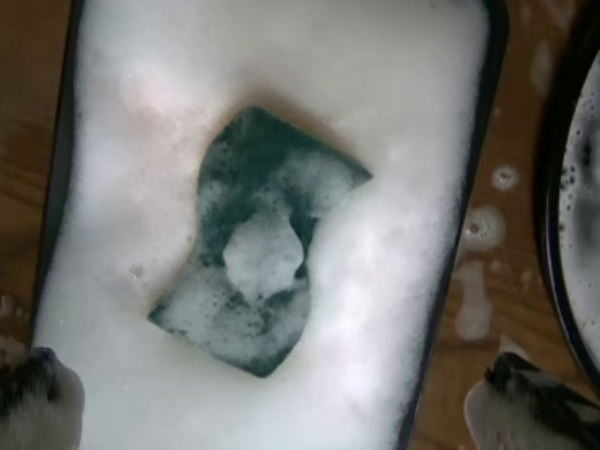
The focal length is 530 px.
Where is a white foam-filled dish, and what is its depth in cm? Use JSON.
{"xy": [234, 21], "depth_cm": 23.2}
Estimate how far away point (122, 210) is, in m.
0.239
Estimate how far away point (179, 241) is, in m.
0.242
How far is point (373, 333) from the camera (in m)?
0.254
